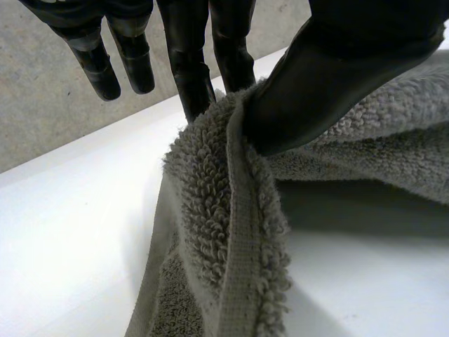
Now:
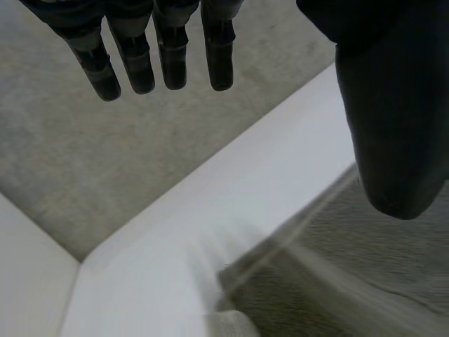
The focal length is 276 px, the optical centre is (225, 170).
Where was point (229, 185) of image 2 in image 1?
[105, 155]
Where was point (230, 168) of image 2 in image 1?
[115, 139]
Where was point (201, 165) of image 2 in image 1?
[94, 132]
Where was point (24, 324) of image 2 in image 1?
out of view
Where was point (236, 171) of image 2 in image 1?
[118, 144]
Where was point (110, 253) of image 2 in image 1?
out of view
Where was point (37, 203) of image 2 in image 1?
out of view
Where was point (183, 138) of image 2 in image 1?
[78, 101]
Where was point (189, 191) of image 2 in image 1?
[70, 154]
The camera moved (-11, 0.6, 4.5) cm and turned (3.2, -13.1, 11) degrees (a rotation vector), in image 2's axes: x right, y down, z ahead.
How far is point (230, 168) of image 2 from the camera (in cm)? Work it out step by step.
Match in image 1: (115, 139)
Lens distortion: small
Corrected for the turn = (115, 139) rotated by (-3.2, 13.1, -11) degrees = (181, 170)
Parallax in x = 181 - 230 = -49 px
Pixels from centre = 181 - 225 = -44 px
Depth = (focal length * move right - pixels from centre * move ahead) / parallax = (276 * (-11) - (-44) * 4.5) / (-49) = (-3036 - (-198)) / (-49) = -2838 / (-49) = 57.9 cm
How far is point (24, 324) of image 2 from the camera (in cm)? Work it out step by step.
Match in image 1: out of view, so can't triangulate
Depth by eye ≈ 38.2 cm
